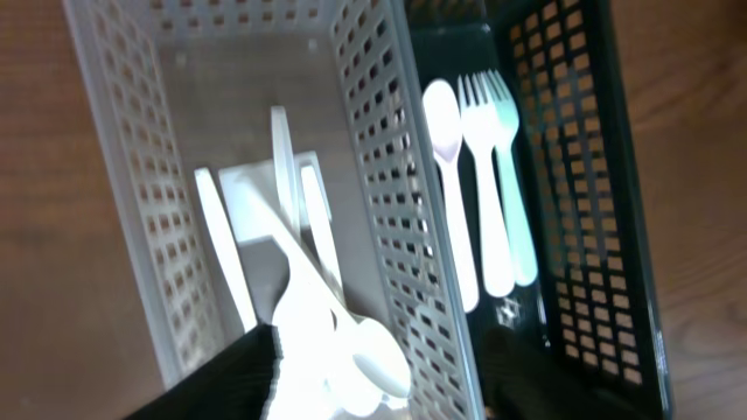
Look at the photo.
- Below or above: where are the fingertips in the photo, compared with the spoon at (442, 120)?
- The fingertips appear below the spoon at (442, 120) in the photo.
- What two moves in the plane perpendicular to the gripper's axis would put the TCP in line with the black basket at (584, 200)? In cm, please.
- The sideways and vertical offset from the gripper's axis to the black basket at (584, 200) is 13.0 centimetres to the right and 2.5 centimetres down.
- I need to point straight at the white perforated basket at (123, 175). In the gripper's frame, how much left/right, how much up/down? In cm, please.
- It's 9.2 centimetres to the left and 2.3 centimetres up in the gripper's frame.
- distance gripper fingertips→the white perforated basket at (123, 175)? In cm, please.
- About 11.2 centimetres straight-line.
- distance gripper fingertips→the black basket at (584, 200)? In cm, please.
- About 19.6 centimetres straight-line.
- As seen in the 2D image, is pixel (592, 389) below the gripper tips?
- Yes.
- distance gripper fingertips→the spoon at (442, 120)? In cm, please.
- About 18.2 centimetres straight-line.
